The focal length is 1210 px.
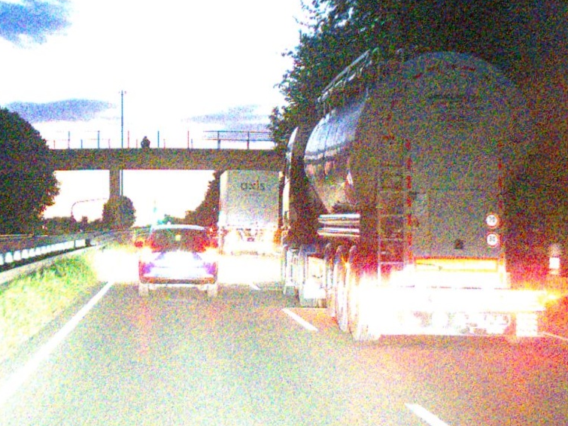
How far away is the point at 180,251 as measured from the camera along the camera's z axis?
24.0 meters

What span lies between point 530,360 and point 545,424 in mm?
4611

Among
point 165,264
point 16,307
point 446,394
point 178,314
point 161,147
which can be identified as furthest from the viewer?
point 161,147

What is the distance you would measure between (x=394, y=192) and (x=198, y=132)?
57.1 meters

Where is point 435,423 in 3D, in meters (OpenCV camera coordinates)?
(1.15, 1.53, 9.36)

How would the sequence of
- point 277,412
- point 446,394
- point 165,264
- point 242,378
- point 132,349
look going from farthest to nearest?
point 165,264 > point 132,349 > point 242,378 > point 446,394 > point 277,412

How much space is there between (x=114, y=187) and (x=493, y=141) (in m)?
60.2

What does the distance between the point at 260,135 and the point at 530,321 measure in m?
58.3

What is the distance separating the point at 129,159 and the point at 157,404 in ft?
213

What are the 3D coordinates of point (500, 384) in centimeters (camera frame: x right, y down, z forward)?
(208, 157, 1187)

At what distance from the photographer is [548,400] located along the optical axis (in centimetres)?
1086

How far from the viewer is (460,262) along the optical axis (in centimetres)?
1537

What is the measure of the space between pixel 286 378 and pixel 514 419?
112 inches

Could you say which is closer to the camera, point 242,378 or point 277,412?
point 277,412

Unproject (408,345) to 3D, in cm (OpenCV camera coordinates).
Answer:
(156, 159, 1545)

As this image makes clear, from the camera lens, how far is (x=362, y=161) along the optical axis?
16.7 m

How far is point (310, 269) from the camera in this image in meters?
23.1

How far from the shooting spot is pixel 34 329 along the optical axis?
1638cm

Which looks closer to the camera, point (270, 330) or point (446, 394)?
point (446, 394)

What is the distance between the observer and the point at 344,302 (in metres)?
18.4

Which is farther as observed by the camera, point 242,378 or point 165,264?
point 165,264

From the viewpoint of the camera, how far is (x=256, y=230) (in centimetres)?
5844

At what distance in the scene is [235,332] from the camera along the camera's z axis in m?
16.8
